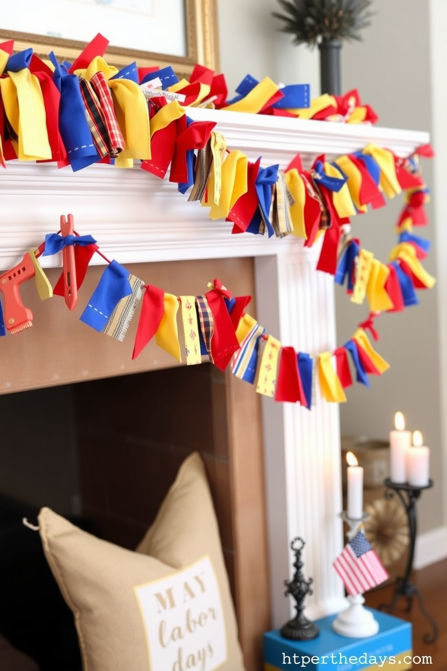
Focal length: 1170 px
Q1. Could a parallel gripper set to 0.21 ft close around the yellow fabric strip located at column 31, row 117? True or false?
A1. true

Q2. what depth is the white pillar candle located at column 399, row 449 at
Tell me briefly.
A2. It's 8.8 ft away.

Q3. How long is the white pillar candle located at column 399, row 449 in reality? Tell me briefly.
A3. Roughly 0.5 ft at its longest.

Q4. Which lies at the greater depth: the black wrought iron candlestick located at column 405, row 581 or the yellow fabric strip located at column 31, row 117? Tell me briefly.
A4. The black wrought iron candlestick.

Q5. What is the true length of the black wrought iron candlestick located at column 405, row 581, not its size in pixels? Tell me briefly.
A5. About 1.2 ft, I think.

